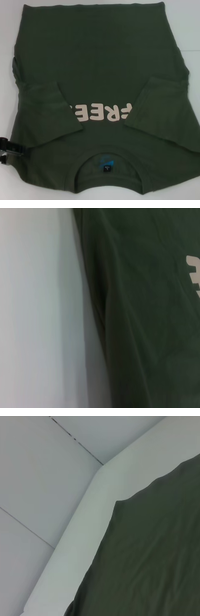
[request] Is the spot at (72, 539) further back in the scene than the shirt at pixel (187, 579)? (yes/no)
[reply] Yes
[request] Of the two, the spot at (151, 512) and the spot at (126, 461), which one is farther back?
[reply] The spot at (126, 461)
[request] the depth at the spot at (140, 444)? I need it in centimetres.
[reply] 111.2 centimetres
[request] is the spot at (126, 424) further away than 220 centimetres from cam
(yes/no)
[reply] No
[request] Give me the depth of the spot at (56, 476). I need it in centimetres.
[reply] 122.6 centimetres
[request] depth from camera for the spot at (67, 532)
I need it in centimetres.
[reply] 113.1 centimetres
